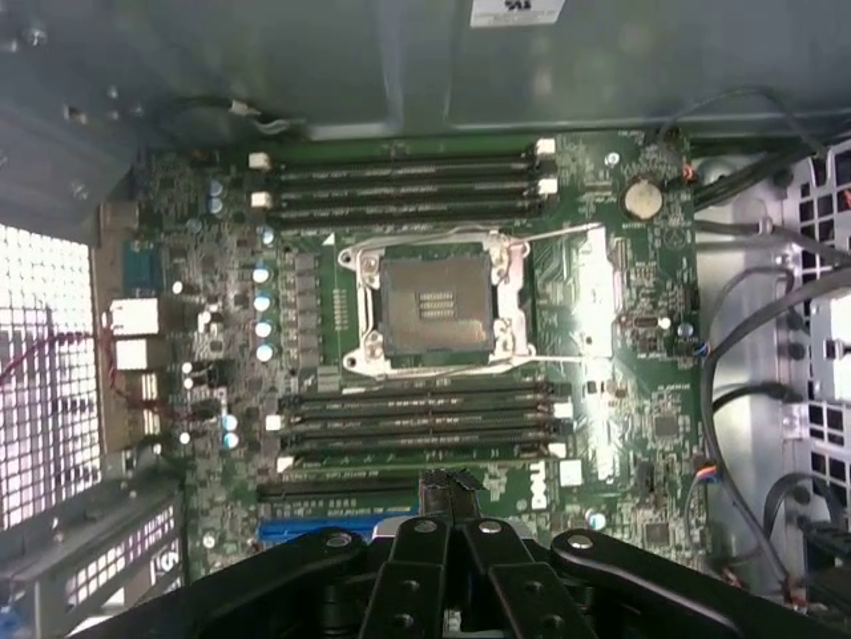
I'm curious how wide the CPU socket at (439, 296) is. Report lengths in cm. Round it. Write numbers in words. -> nine centimetres
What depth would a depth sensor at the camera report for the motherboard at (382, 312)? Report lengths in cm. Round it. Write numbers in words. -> twenty-eight centimetres
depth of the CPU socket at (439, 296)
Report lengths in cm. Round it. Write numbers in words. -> twenty-eight centimetres
